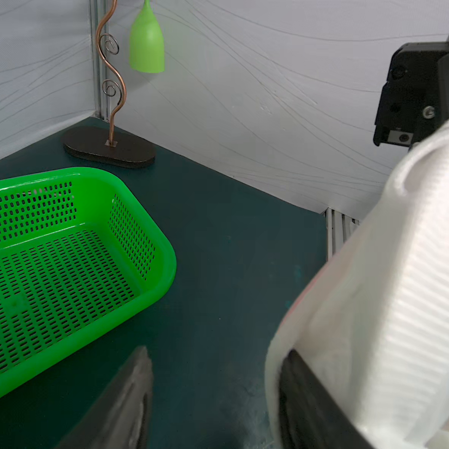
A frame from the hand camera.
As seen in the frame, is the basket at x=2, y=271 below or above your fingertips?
Above
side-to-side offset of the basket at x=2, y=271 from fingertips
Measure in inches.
Left: 12.1 inches
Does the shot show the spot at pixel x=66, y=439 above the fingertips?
No
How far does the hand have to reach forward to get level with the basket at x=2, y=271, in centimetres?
~23.4 centimetres
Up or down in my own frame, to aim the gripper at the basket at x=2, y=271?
Down
